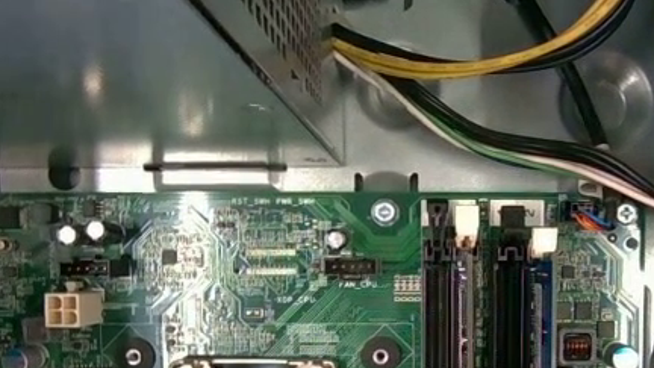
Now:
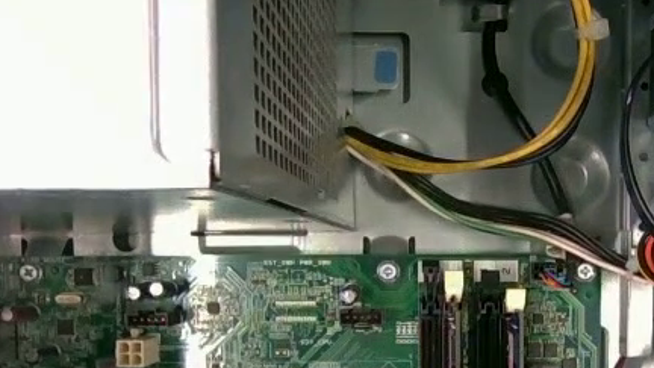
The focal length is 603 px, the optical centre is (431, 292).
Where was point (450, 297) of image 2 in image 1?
[462, 240]
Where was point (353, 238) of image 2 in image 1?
[342, 174]
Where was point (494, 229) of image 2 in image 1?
[515, 159]
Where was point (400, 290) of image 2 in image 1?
[399, 235]
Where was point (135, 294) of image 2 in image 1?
[70, 236]
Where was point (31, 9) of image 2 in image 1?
out of view
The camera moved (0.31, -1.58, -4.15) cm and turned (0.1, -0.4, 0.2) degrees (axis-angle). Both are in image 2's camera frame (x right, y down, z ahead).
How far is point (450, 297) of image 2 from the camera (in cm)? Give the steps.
Match in image 1: (462, 240)
Lens distortion: small
With the camera's turn undone = (462, 240) rotated by (-0.1, 0.4, -0.2) degrees = (466, 241)
Shift in y = 241 - 297 = -56 px
Pixels from centre = 241 - 292 = -51 px
Depth = (focal length · move down - pixels from centre · move ahead) / shift = (603 · (-1.58) - (-51) · (-4.15)) / (-56) = (-952.74 - 211.65) / (-56) = -1164.39 / (-56) = 20.8 cm
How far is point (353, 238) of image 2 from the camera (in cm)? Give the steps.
Match in image 1: (342, 174)
Lens distortion: small
With the camera's turn undone = (342, 174) rotated by (-0.1, 0.4, -0.2) degrees = (346, 176)
Shift in y = 176 - 238 = -62 px
Pixels from centre = 176 - 292 = -116 px
Depth = (focal length · move down - pixels from centre · move ahead) / shift = (603 · (-1.58) - (-116) · (-4.15)) / (-62) = (-952.74 - 481.4) / (-62) = -1434.14 / (-62) = 23.1 cm
